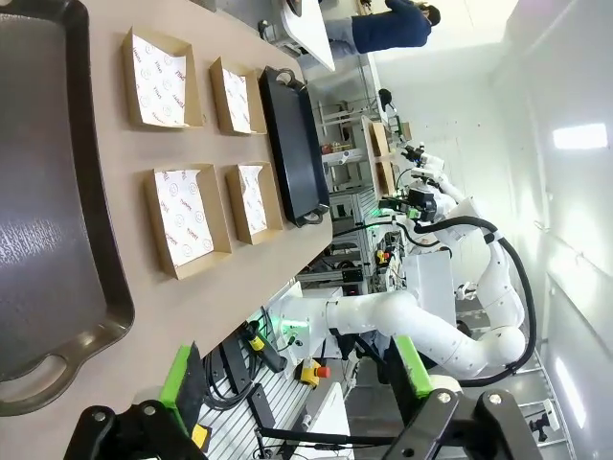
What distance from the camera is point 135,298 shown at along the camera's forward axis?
0.374 m

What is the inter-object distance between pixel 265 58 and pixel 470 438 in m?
0.877

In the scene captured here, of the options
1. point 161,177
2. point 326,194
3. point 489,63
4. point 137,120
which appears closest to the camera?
point 137,120

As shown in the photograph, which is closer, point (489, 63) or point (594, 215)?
point (594, 215)

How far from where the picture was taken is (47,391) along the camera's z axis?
22.2cm

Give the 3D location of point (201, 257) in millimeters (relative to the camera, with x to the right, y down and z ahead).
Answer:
(-155, 34, 496)

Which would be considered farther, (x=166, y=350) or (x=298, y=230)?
(x=298, y=230)

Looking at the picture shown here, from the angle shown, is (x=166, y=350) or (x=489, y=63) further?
(x=489, y=63)

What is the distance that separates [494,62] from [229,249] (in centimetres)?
449.2

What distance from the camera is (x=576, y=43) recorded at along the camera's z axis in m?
1.802

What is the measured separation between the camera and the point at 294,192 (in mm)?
840

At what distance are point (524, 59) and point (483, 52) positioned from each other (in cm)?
66.9

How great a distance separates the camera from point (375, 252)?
100.62 inches

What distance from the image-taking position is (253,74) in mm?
683

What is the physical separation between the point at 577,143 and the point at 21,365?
11.096ft

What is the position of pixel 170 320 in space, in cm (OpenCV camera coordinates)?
(-17.9, 11.4, 42.5)

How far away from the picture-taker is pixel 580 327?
8.013 ft

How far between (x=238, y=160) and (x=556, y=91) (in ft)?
10.514

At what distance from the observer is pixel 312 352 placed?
3.380 ft

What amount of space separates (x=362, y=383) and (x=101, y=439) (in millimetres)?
4248

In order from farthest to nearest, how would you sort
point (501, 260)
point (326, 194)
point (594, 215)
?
1. point (594, 215)
2. point (326, 194)
3. point (501, 260)

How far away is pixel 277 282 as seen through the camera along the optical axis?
0.724 m

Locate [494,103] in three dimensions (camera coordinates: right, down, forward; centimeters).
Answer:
(245.7, -169.6, 384.3)
